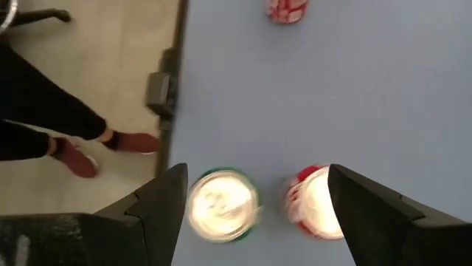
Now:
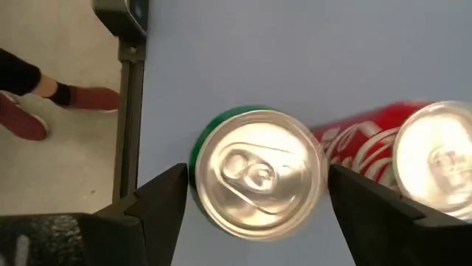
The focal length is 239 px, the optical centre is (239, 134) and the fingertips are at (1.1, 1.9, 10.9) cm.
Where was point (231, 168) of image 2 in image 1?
[208, 202]
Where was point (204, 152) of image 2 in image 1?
[192, 193]
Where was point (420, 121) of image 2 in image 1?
[319, 177]
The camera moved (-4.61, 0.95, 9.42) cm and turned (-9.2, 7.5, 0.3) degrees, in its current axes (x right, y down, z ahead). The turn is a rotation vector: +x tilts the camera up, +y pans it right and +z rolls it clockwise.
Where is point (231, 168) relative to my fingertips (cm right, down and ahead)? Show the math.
Match in image 1: (208, 202)
Lens distortion: small
Corrected for the turn = (208, 202) rotated by (9.2, -7.5, -0.3) degrees = (177, 163)
Shift in x = 177 − 231 = -54 px
Pixels from centre = 177 − 239 = -62 px
Depth = (focal length × move right − pixels from centre × move ahead) ÷ shift = (239 × (-4.61) − (-62) × 9.42) ÷ (-54) = (-1101.79 − (-584.04)) ÷ (-54) = -517.75 ÷ (-54) = 9.6 cm
Right of the camera = (x − centre x) × depth ÷ focal length = (231 − 239) × 9.6 ÷ 239 = -0.3 cm
Down from the camera = (y − centre y) × depth ÷ focal length = (168 − 134) × 9.6 ÷ 239 = 1.4 cm
Offset = (right, down, depth) − fingertips = (-0.3, 1.4, 9.6) − (1.1, 1.9, 10.9) = (-1.4, -0.5, -1.3) cm
Between the fingers? yes
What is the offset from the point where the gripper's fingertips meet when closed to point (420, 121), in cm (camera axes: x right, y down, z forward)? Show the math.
Match in image 1: (319, 177)
Lens distortion: small
Corrected for the turn = (319, 177) rotated by (9.2, -7.5, -0.3) degrees = (285, 137)
Shift in x = 285 − 420 = -135 px
Pixels from centre = 285 − 239 = 46 px
Depth = (focal length × move right − pixels from centre × move ahead) ÷ shift = (239 × (-4.61) − 46 × 9.42) ÷ (-135) = (-1101.79 − 433.32) ÷ (-135) = -1535.11 ÷ (-135) = 11.4 cm
Right of the camera = (x − centre x) × depth ÷ focal length = (420 − 239) × 11.4 ÷ 239 = 8.6 cm
Down from the camera = (y − centre y) × depth ÷ focal length = (121 − 134) × 11.4 ÷ 239 = -0.6 cm
Offset = (right, down, depth) − fingertips = (8.6, -0.6, 11.4) − (1.1, 1.9, 10.9) = (7.5, -2.5, 0.5) cm
Between the fingers? no
